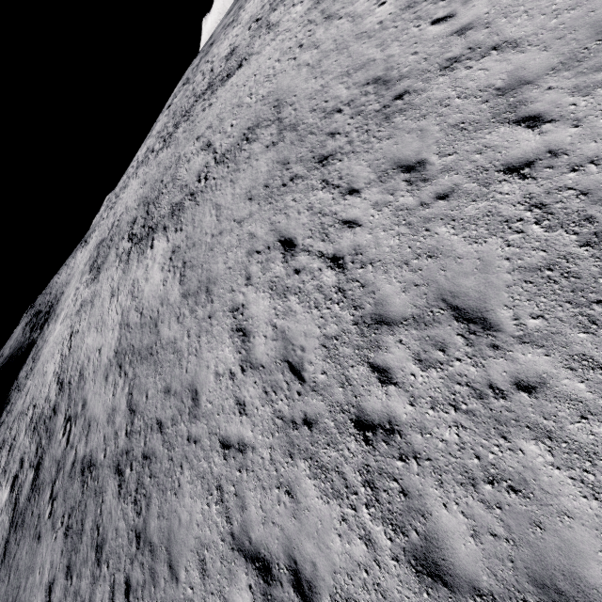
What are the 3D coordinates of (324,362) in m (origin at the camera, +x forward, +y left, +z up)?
(7.07, -0.56, -1.45)

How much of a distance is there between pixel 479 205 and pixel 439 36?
6064 mm

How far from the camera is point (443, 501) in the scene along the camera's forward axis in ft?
15.4

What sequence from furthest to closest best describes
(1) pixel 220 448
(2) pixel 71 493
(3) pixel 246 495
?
(2) pixel 71 493 → (1) pixel 220 448 → (3) pixel 246 495

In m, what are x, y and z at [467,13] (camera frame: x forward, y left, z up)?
(8.09, -4.46, 7.72)

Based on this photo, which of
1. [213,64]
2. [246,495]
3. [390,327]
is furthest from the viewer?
[213,64]

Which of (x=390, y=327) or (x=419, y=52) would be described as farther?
(x=419, y=52)

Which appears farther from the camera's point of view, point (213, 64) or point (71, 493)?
point (213, 64)

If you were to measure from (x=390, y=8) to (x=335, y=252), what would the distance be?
9579 millimetres

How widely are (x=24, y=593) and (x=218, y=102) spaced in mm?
28465

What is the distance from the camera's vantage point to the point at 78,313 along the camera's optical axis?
2630cm

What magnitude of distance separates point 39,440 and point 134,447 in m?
12.3

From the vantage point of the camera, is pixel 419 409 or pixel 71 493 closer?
pixel 419 409

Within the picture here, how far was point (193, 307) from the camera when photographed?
39.9 ft

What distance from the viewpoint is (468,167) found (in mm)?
6496

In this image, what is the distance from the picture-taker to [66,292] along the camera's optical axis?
51.7 metres

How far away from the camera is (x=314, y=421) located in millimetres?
6637

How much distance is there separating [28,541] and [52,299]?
203 feet

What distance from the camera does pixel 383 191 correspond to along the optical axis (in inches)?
309

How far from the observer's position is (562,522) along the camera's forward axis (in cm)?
387

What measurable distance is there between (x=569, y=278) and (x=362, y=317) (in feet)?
11.8

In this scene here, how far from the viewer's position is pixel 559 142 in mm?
5508

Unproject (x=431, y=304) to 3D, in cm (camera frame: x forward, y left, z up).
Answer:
(596, -258, -7)
